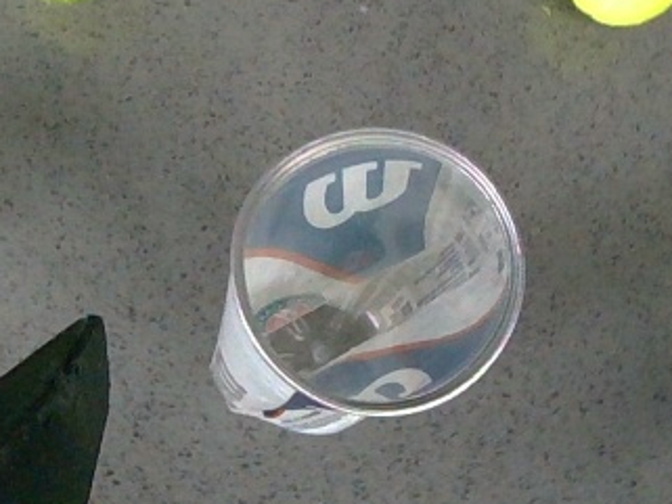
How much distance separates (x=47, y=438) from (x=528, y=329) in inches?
14.36

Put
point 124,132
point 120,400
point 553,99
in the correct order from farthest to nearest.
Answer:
point 553,99 → point 124,132 → point 120,400

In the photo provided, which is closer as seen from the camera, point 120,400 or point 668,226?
point 120,400

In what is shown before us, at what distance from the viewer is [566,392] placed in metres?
0.423

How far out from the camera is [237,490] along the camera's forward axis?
39.4cm

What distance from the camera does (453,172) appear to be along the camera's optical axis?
0.669 feet

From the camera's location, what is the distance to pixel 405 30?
1.505 feet

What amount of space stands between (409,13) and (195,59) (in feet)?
0.401

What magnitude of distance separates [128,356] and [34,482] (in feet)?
1.064

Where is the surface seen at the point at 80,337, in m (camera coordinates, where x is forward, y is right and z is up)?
(0.095, -0.028, -0.009)

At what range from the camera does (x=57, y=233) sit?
16.13 inches

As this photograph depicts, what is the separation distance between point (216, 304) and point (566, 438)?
0.605 ft

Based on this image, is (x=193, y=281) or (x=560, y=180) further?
(x=560, y=180)

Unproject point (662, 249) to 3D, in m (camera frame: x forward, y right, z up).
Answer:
(0.446, 0.176, 0.001)

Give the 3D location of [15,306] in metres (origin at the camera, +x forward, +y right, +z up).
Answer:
(0.400, -0.150, -0.025)

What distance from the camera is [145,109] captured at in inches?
16.93

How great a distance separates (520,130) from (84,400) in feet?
1.274

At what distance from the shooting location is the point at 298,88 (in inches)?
17.45

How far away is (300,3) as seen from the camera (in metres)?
0.456

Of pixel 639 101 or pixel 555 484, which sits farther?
pixel 639 101

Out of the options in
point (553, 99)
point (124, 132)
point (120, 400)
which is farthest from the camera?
point (553, 99)

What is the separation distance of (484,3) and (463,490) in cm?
26.5

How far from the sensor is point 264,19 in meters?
0.450
